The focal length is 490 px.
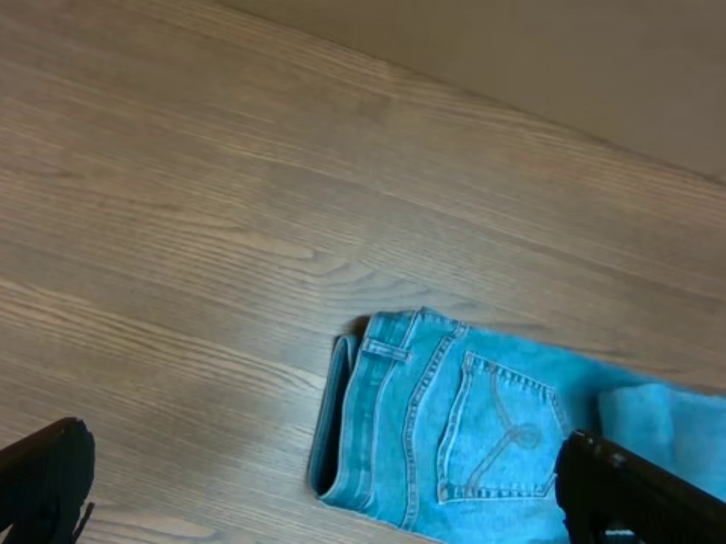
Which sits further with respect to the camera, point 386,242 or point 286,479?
point 386,242

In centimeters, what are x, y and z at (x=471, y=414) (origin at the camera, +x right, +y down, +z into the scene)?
(10.7, 14.3, 49.8)

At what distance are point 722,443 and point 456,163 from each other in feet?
1.338

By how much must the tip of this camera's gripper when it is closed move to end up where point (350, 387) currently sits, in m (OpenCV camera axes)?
(-0.006, 0.079, 0.387)

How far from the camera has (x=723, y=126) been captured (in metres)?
0.563

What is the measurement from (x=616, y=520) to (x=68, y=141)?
0.565 m

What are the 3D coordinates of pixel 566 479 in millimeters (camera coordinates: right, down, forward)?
(38, 40, 96)

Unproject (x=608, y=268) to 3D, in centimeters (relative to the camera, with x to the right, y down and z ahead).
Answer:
(28.9, -0.4, 59.9)

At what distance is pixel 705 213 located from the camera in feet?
2.130

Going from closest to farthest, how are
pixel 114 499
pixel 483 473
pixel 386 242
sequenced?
1. pixel 114 499
2. pixel 483 473
3. pixel 386 242

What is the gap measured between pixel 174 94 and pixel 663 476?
0.566m

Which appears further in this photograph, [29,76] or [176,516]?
[29,76]

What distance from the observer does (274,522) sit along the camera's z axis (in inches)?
17.90

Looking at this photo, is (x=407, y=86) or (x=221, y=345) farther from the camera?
(x=407, y=86)

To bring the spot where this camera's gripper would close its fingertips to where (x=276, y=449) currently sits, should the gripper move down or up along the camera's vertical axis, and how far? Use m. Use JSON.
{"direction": "down", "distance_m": 0.138}

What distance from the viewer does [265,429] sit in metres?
0.471

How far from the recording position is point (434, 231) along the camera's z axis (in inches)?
22.02

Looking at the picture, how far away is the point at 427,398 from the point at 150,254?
12.31 inches

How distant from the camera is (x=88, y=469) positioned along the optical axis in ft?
0.299

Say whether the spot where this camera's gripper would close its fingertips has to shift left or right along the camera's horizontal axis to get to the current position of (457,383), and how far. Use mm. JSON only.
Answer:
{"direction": "right", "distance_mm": 102}

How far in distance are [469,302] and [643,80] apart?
290mm

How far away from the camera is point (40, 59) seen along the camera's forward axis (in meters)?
0.503

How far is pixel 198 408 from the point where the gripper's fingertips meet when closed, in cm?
40.8

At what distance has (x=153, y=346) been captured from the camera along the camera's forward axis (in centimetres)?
46.4

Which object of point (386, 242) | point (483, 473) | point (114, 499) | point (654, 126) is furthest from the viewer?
point (654, 126)

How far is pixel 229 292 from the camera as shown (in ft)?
1.618

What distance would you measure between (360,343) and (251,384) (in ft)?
0.378
